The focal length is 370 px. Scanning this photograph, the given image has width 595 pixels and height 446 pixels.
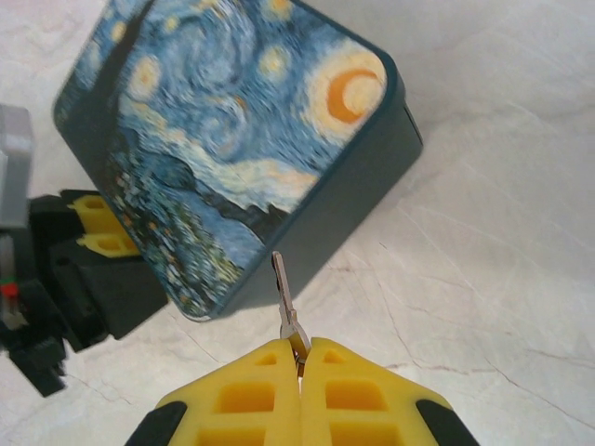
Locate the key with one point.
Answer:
(284,295)

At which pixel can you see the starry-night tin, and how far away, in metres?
(232, 139), 0.150 metres

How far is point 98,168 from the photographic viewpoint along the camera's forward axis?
190mm

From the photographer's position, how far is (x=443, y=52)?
0.619 ft

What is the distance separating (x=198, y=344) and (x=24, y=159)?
15.1cm

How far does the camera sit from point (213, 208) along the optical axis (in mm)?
151

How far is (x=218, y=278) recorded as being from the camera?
0.480ft

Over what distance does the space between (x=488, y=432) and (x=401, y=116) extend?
144 mm

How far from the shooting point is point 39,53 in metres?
0.378

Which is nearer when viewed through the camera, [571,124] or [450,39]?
[571,124]

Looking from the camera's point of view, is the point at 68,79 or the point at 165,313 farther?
the point at 165,313

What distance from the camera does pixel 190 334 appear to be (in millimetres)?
245

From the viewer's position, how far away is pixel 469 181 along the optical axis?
6.94 inches

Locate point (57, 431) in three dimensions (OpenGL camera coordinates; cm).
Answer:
(-19.4, -17.1, -29.8)

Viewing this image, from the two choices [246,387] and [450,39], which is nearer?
[246,387]

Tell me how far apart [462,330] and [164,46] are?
0.197 m

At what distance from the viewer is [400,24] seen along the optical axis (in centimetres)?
20.1

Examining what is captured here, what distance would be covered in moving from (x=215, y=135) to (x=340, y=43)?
6.2cm

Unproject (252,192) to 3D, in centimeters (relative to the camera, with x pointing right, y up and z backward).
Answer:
(-1.6, 1.2, -14.3)
